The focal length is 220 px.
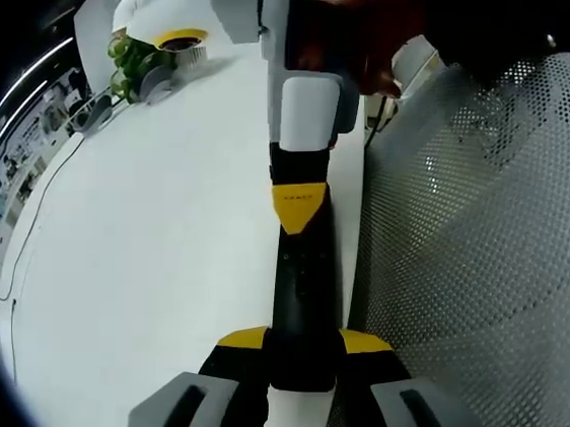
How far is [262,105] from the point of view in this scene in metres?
0.286

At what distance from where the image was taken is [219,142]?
0.238m

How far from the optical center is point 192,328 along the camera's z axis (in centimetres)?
12.1

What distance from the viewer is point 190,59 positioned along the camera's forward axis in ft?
1.370

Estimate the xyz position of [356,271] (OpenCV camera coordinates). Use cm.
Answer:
(5.0, 4.1, 14.1)

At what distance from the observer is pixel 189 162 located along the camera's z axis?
222mm

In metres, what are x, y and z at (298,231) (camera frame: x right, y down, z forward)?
(0.008, 0.011, 0.124)

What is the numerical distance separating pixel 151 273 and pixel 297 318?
0.409ft

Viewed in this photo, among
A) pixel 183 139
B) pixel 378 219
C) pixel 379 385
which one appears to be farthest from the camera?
pixel 183 139

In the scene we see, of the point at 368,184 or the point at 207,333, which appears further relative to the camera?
the point at 368,184

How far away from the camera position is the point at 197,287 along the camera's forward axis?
0.139 metres

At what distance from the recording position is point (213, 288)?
138 mm

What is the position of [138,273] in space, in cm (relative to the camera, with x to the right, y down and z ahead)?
(-12.8, 4.9, 14.8)

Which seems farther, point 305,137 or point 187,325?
point 187,325

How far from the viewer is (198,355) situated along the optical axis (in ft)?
0.361

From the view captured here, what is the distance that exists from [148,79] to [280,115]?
1.710ft

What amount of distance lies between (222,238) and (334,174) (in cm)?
11.2

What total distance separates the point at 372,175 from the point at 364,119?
0.108m

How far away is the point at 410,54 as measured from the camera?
64.6 cm

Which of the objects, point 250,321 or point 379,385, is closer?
point 379,385

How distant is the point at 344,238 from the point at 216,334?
0.370ft

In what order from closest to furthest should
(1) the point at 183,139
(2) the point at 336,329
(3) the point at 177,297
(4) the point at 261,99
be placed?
(2) the point at 336,329 < (3) the point at 177,297 < (1) the point at 183,139 < (4) the point at 261,99

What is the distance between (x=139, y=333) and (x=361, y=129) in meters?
0.304
